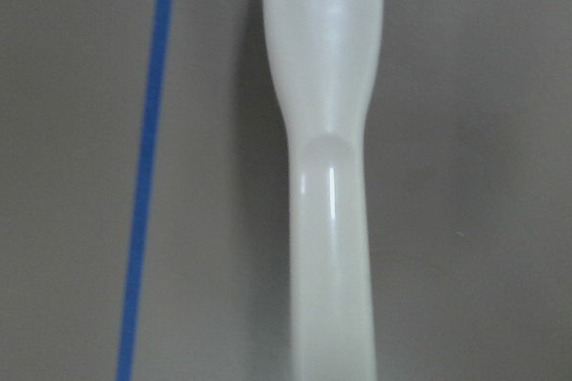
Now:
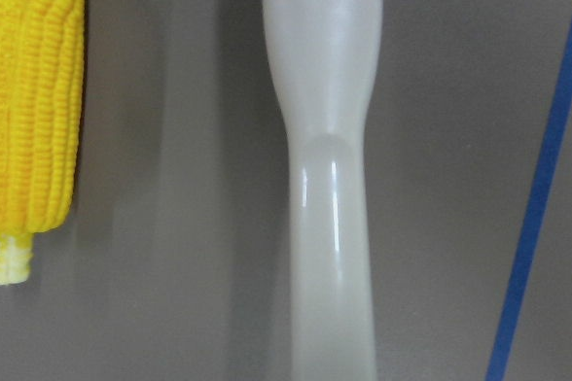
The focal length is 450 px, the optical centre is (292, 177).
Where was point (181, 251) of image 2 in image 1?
out of view
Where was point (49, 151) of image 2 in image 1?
out of view
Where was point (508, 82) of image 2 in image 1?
[97, 48]
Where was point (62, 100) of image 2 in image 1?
out of view
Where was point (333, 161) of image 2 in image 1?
moved
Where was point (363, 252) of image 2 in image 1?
moved
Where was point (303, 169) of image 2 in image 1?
moved
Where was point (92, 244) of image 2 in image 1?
out of view
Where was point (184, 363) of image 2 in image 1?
out of view
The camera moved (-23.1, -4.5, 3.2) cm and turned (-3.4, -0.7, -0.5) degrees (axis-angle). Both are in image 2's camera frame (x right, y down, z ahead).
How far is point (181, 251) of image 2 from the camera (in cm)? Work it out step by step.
Same point in image 1: out of view, so can't triangulate
Depth by eye ≈ 26.7 cm
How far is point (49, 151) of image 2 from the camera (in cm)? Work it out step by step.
Same point in image 1: out of view, so can't triangulate
Depth by eye ≈ 22.5 cm
